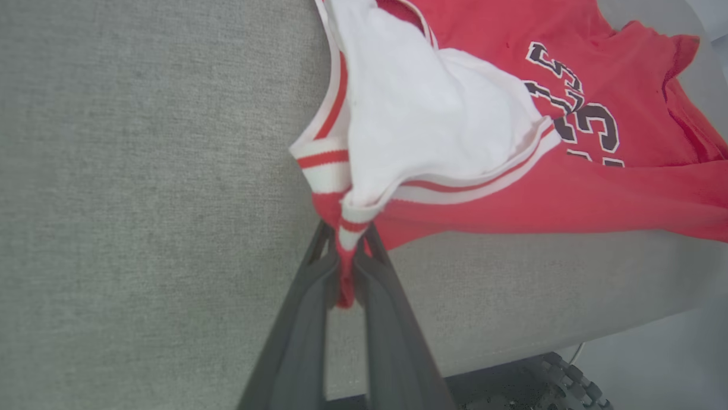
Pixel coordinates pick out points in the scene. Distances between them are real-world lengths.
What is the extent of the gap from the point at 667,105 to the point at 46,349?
513 mm

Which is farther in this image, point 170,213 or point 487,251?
point 487,251

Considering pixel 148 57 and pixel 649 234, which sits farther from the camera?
pixel 649 234

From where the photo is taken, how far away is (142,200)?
0.137m

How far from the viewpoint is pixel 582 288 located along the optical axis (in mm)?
246

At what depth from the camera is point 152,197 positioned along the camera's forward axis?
0.139 meters

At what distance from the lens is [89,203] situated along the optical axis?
0.130m

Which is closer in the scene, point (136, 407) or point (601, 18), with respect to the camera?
point (136, 407)

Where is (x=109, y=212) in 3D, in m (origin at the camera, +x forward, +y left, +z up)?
(0.132, 0.120, -0.003)

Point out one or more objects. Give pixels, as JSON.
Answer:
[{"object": "striped sleeve cuff", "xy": [343, 231]}]

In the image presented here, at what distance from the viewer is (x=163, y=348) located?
138 mm

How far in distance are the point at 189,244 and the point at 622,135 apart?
1.145 ft

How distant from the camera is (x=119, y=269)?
133mm

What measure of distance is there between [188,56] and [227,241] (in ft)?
0.333

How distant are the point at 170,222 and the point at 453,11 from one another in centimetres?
22.1

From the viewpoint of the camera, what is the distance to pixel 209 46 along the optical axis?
15.5cm

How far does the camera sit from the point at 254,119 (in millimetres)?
158

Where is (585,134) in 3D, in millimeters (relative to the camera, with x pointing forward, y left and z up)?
(239, -183, 59)
